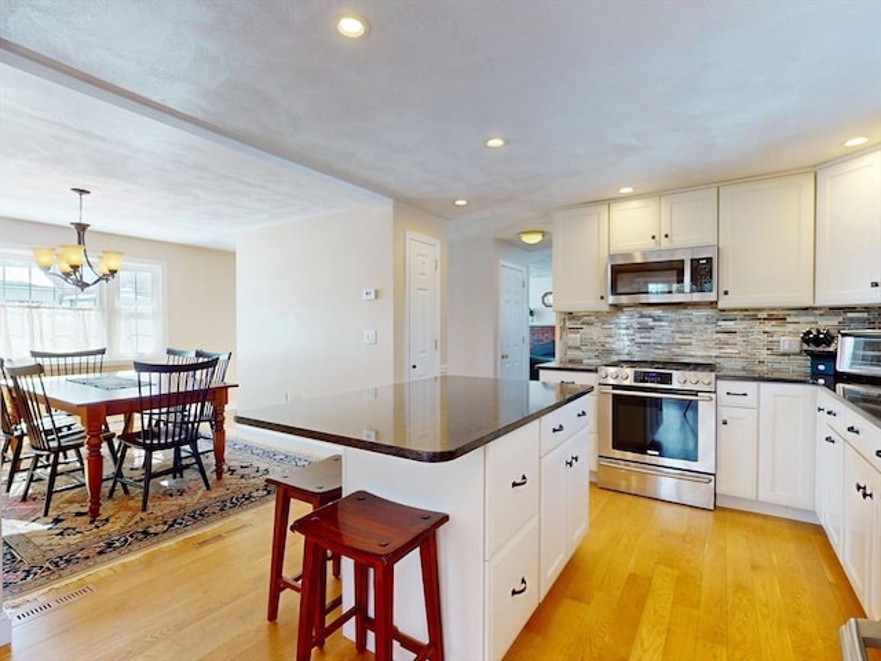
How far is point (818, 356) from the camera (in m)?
2.95
